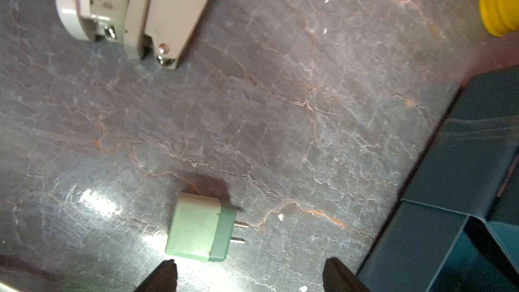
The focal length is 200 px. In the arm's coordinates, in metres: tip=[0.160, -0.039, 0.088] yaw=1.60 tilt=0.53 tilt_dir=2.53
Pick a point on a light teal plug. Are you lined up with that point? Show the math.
Light teal plug: at (200, 232)
Where the gripper would land: (225, 224)
Gap right in the image ≈ -0.018 m
Gap up in the image ≈ -0.002 m
Image right, in the arm's axes = (cos(yaw), sin(yaw)) = (cos(1.60), sin(1.60)) = (-0.029, 1.000)
Image up, in the arm's axes = (-sin(yaw), cos(yaw)) = (-1.000, -0.029)
Move = gap right × image right + gap up × image up = -0.018 × (-0.029, 1.000) + (-0.002) × (-1.000, -0.029) = (0.003, -0.018) m
Target = tip + move = (0.160, -0.039) + (0.003, -0.018) = (0.163, -0.057) m
Distance to move = √(0.003² + (-0.018)²) = 0.018 m
Lined up (within 0.02 m)? 0.018 < 0.02, so yes
